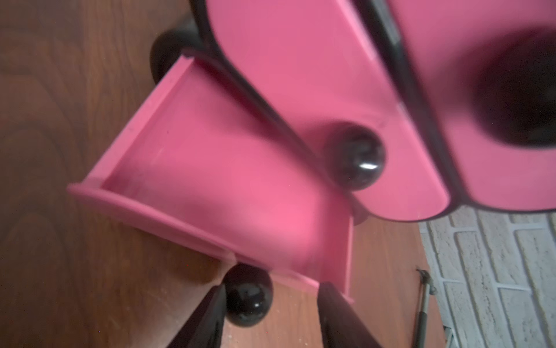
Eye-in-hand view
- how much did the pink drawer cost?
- can't tell from a photo
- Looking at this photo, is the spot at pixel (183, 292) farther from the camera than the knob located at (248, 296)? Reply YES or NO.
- YES.
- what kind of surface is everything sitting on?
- it looks like a brown wood-grain surface.
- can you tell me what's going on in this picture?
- a gripper's dark fingertips are by a round black knob on an open pink drawer, with more pink panels and black knobs close to the camera.
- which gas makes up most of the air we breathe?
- nitrogen
